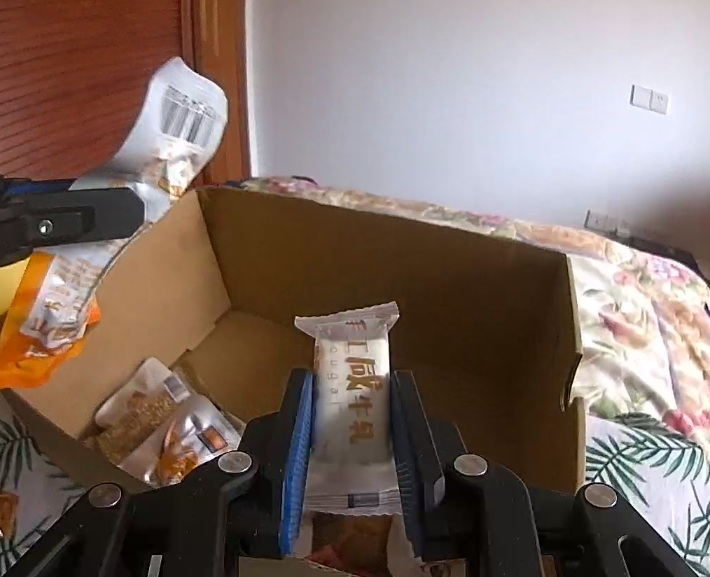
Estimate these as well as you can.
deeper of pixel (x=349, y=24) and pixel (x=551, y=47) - Pixel (x=349, y=24)
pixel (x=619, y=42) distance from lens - 129.8 centimeters
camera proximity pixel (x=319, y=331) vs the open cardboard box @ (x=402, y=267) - Pixel (x=319, y=331)
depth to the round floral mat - Round floral mat not found
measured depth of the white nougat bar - 11.8 centimeters
